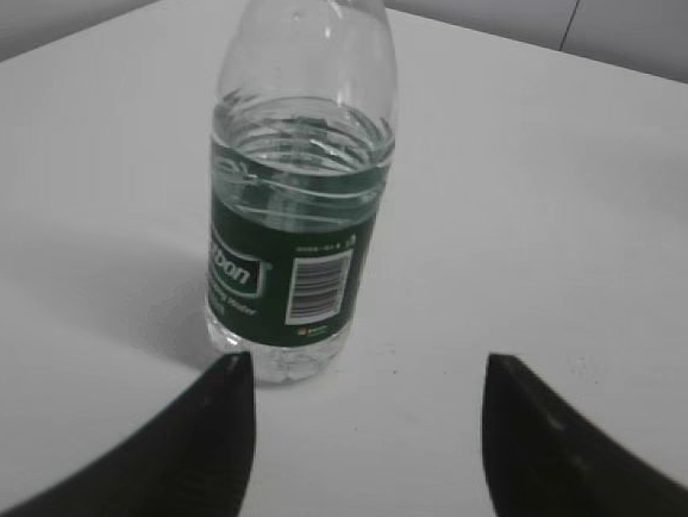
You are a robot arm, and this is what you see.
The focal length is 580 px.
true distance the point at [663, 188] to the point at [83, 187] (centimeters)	39.2
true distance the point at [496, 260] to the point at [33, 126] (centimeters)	25.5
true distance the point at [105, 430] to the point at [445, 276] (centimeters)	16.4
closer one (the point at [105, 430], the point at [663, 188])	point at [105, 430]
